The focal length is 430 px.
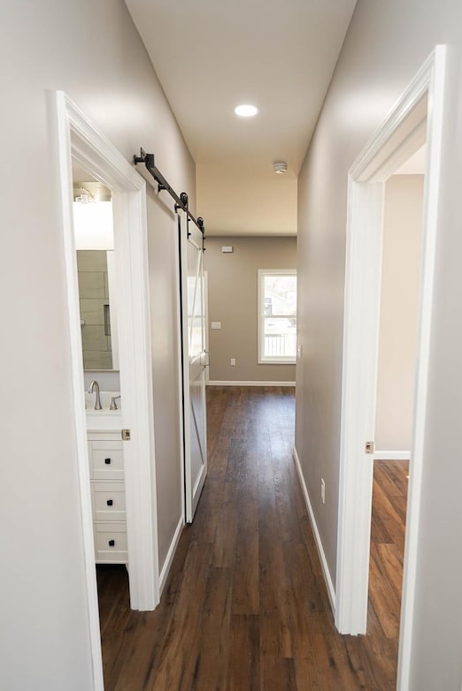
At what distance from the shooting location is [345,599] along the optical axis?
1.92m

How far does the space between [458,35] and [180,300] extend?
2.20 metres

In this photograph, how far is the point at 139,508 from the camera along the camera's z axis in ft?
6.69

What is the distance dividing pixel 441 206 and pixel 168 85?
1983 mm

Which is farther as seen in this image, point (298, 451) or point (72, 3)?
point (298, 451)

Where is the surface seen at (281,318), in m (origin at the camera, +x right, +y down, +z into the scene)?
(0.93, -0.49, 7.93)

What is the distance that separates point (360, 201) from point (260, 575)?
6.73ft

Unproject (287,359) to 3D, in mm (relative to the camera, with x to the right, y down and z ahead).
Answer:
(1042, 262, 7923)

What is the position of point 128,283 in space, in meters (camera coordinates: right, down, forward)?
(-0.45, -0.28, 1.95)

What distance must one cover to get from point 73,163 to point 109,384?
134cm

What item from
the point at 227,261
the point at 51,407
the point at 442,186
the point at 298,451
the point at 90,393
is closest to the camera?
the point at 442,186

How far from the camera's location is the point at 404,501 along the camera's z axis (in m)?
3.33

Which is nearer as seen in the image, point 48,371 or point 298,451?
point 48,371

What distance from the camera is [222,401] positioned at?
679cm

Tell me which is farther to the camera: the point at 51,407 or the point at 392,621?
the point at 392,621

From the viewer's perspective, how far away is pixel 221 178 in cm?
414

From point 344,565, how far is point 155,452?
104 cm

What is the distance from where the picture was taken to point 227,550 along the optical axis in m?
2.68

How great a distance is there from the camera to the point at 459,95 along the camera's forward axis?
85cm

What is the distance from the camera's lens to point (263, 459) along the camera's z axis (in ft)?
14.0

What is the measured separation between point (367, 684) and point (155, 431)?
4.63 ft

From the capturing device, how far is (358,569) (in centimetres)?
189

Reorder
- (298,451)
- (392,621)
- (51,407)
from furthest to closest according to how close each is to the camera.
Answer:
(298,451) > (392,621) > (51,407)
